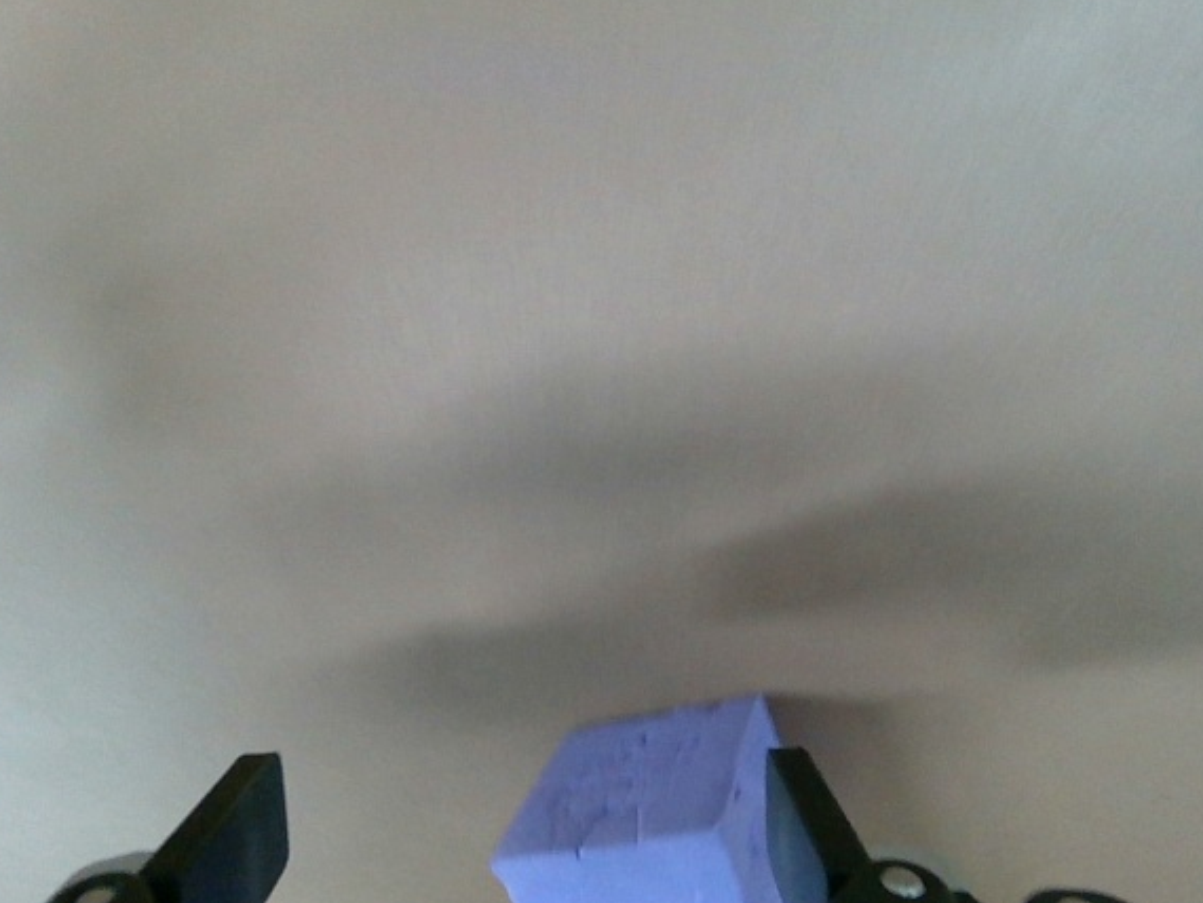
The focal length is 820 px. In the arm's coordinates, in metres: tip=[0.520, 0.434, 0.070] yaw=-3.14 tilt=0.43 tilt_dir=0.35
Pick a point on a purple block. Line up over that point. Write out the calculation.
Purple block: at (629, 861)
Where the gripper would land: (642, 617)
Offset right in the image ≈ 0.018 m
Offset up in the image ≈ -0.027 m
Image right, in the arm's axes = (cos(yaw), sin(yaw)) = (cos(-3.14), sin(-3.14)) = (-1.000, -0.002)
Image up, in the arm's axes = (-sin(yaw), cos(yaw)) = (0.002, -1.000)
Move = offset right × image right + offset up × image up = 0.018 × (-1.000, -0.002) + (-0.027) × (0.002, -1.000) = (-0.018, 0.027) m
New position = tip + move = (0.520, 0.434) + (-0.018, 0.027) = (0.502, 0.461) m
Distance to move = √((-0.018)² + 0.027²) = 0.032 m
Already lined up (within 0.02 m)? 0.032 ≥ 0.02, so no
